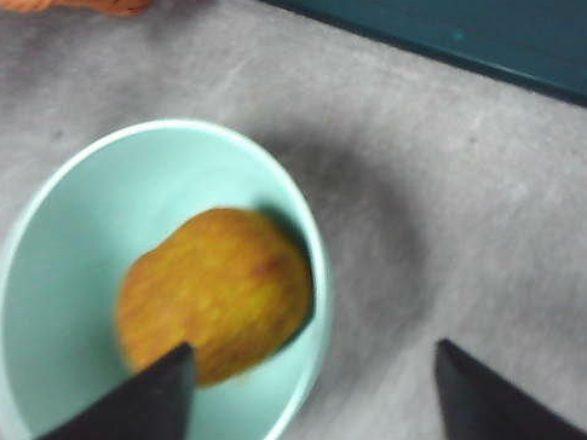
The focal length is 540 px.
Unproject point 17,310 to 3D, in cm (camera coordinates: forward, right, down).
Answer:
(19.0, -9.4, 3.1)

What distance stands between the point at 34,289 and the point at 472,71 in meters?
0.179

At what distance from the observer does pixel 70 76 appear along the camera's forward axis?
28.2cm

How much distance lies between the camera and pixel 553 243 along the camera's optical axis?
0.186 m

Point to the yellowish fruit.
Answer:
(216, 293)

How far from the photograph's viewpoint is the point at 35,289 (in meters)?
0.196

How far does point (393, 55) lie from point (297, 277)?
0.335 feet

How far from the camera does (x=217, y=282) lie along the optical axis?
0.178 meters

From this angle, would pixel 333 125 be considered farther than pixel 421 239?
Yes

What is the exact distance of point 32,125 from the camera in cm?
28.4

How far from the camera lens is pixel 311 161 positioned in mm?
225

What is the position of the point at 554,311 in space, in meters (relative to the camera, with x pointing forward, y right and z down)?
(0.182, 0.088, 0.031)

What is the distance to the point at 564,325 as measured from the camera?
18.0cm

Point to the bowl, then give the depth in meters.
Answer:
(50,243), 0.198 meters

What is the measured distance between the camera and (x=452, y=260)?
0.197 meters

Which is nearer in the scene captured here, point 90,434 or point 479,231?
point 90,434

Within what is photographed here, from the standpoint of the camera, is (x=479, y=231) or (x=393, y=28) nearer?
(x=479, y=231)

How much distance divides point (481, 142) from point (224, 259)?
0.342 feet
